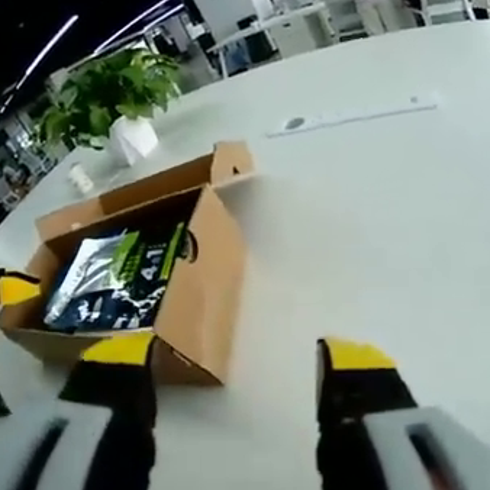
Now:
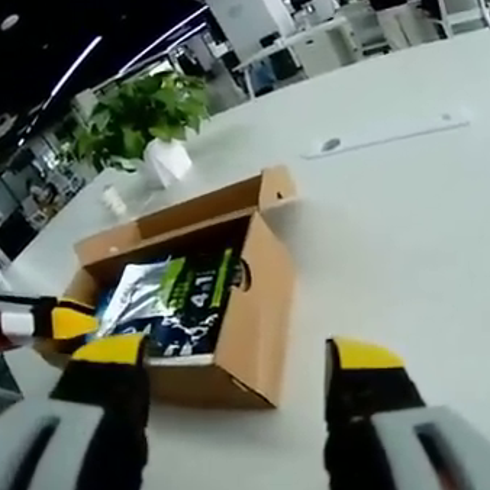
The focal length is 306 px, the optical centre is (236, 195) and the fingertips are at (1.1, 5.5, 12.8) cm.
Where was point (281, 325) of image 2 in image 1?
[231, 301]
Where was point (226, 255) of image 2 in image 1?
[178, 229]
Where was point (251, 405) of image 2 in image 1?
[198, 381]
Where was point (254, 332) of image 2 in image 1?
[199, 305]
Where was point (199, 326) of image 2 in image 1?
[147, 299]
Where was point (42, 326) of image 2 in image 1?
out of view
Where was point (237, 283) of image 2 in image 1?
[183, 255]
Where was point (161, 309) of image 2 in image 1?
[112, 282]
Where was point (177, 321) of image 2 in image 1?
[126, 294]
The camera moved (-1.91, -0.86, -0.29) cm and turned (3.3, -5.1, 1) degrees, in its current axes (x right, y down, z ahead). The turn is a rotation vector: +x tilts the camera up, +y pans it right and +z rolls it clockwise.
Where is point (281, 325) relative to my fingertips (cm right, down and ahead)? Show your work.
In image 1: (231, 301)
Lens distortion: too large to triangulate
Depth ≈ 25.1 cm
Right of the camera ≈ 4.0 cm
Down from the camera ≈ 11.5 cm
Offset = (right, down, depth) - fingertips = (4.0, 11.5, 25.1) - (1.1, 5.5, 12.8) = (2.9, 6.0, 12.3) cm
Is that point where the fingertips would close? no
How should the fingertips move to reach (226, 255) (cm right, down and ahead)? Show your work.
In image 1: (178, 229)
Lens distortion: small
Without the rotation = (178, 229) rotated by (-3.3, 5.1, -1) degrees = (206, 247)
Parallax in x = 206 - 226 = -20 px
Pixels from centre = 206 - 236 = -30 px
Depth = (focal length · move right - pixels from centre · move ahead) / parallax = (306 · (-1.91) - (-30) · (-0.29)) / (-20) = (-584.46 - 8.7) / (-20) = -593.16 / (-20) = 29.7 cm
Right of the camera ≈ -0.9 cm
Down from the camera ≈ 6.0 cm
Offset = (right, down, depth) - fingertips = (-0.9, 6.0, 29.7) - (1.1, 5.5, 12.8) = (-2.0, 0.5, 16.9) cm
Is that point where the fingertips would close? no
